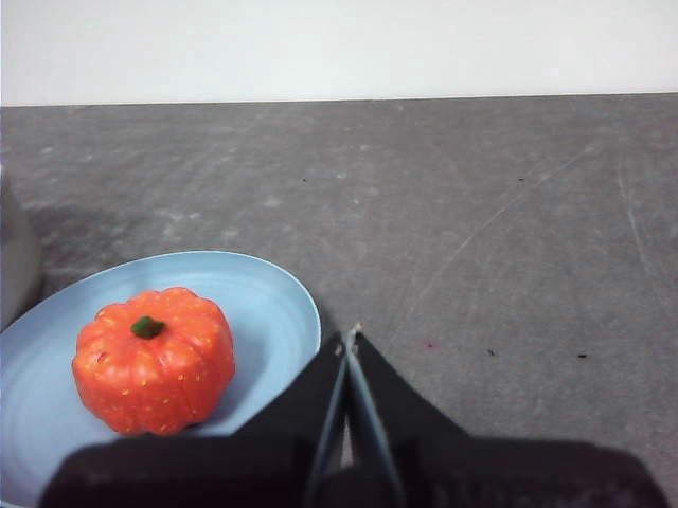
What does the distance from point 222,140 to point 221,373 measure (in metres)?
0.439

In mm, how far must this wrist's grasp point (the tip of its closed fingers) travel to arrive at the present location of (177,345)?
134

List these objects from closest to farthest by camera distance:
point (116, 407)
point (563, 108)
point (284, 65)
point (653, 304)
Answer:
point (116, 407) → point (653, 304) → point (563, 108) → point (284, 65)

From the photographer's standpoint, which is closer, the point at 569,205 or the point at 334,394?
the point at 334,394

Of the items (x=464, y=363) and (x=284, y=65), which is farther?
(x=284, y=65)

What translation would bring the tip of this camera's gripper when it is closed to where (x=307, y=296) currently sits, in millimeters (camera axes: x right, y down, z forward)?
(-26, 3, 178)

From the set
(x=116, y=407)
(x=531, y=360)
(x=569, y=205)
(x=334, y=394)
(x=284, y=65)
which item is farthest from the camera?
(x=284, y=65)

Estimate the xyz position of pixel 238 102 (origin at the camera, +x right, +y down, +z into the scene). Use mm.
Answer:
(-174, -242, 769)

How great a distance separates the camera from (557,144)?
0.551 meters

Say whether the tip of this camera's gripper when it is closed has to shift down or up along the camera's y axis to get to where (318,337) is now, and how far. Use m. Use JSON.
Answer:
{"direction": "down", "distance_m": 0.024}

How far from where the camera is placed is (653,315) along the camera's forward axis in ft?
1.022

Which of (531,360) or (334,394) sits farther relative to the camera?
(531,360)

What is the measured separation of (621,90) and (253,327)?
2.130ft

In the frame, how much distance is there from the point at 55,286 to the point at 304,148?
317 millimetres

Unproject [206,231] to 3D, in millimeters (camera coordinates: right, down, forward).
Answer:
(-129, -19, 436)

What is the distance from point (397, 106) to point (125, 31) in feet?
1.418

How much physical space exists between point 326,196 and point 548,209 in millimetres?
208

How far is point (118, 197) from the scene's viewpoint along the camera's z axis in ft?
1.651

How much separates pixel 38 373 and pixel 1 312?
44 millimetres

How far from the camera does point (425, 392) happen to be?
27.2cm

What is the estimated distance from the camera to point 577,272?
353 millimetres

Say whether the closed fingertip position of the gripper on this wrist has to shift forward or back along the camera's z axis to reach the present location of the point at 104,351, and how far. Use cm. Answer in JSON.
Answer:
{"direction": "forward", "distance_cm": 10.0}

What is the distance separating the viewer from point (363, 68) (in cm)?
72.0

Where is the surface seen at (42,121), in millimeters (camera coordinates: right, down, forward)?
(-472, -204, 743)

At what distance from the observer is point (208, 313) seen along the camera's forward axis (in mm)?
257

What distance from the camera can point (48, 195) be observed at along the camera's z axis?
51.7 centimetres

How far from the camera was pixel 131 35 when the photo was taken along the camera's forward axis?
73.6 cm
